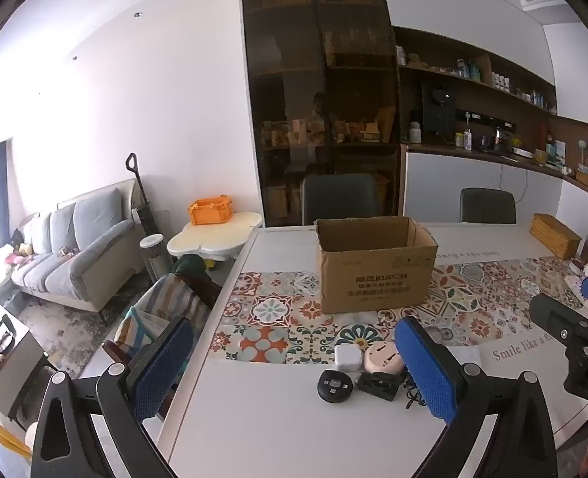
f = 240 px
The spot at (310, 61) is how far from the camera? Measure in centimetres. 107.9 centimetres
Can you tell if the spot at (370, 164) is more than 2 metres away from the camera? No
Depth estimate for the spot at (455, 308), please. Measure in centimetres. 44.7 centimetres
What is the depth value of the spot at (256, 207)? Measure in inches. 72.4 inches
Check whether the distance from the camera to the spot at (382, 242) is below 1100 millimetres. Yes
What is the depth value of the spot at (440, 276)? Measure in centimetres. 55.7 centimetres
